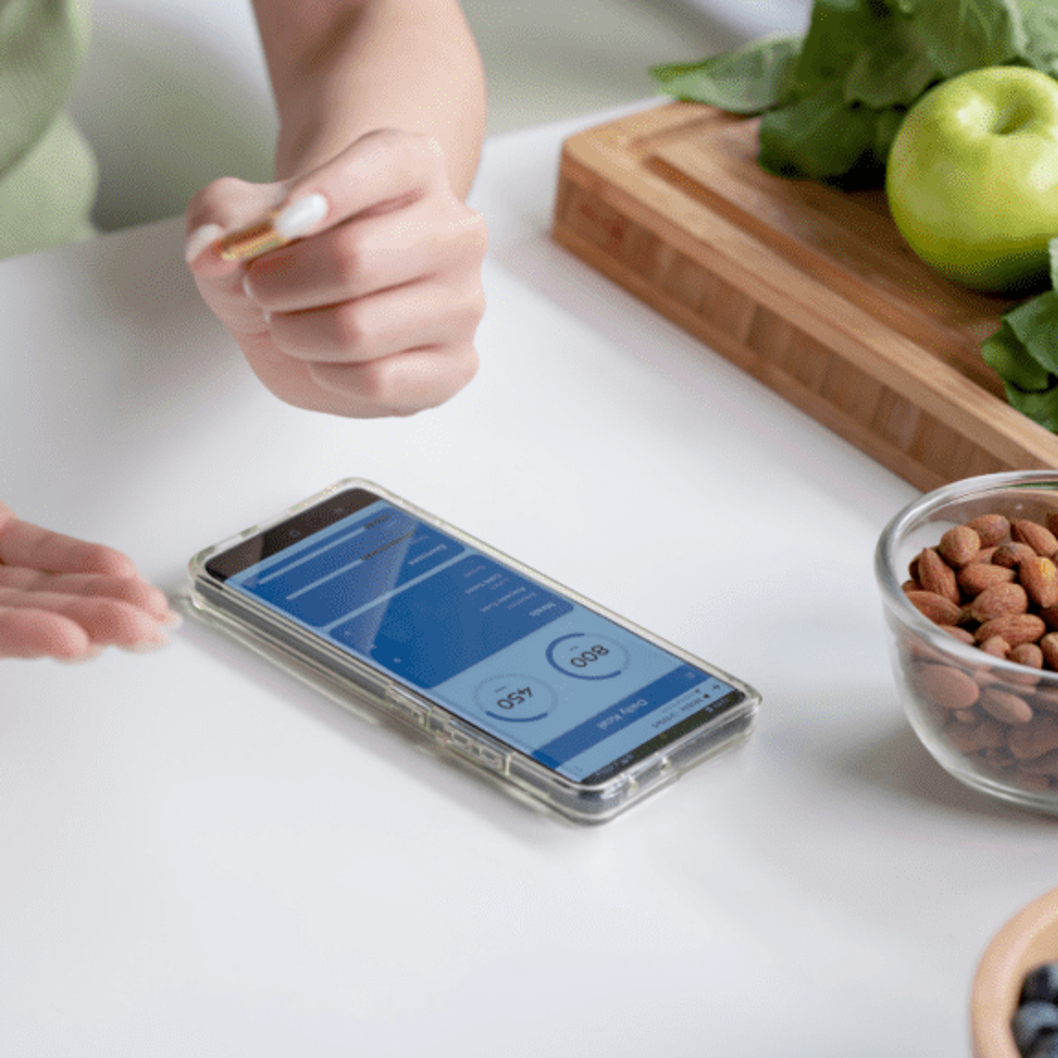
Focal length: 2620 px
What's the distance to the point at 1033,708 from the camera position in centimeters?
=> 74.5 cm.
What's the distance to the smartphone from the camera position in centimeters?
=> 79.8 cm.
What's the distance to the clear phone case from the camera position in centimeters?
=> 77.5 cm.
